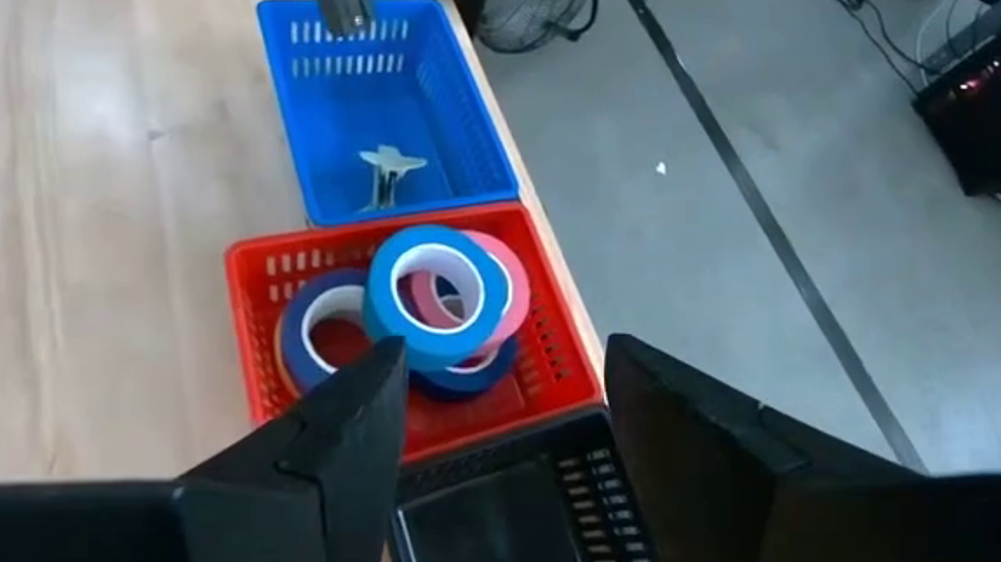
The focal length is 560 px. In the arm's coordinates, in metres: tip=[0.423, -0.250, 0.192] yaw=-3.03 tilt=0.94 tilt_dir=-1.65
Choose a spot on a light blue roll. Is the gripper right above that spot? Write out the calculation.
Light blue roll: at (429, 287)
Where the gripper would land: (386, 502)
Offset right in the picture: about 0.006 m
Offset up in the picture: about 0.083 m
Picture right, in the arm's axes = (cos(yaw), sin(yaw)) = (cos(-3.03), sin(-3.03)) = (-0.994, -0.111)
Picture up, in the arm's axes = (-sin(yaw), cos(yaw)) = (0.111, -0.994)
Move = offset right * picture right + offset up * picture up = 0.006 * (-0.994, -0.111) + 0.083 * (0.111, -0.994) = (0.003, -0.083) m
Target = tip + move = (0.423, -0.250) + (0.003, -0.083) = (0.426, -0.333) m
Distance to move = sqrt(0.003^2 + (-0.083)^2) = 0.083 m
Lined up (within 0.02 m)? 0.083 >= 0.02, so no
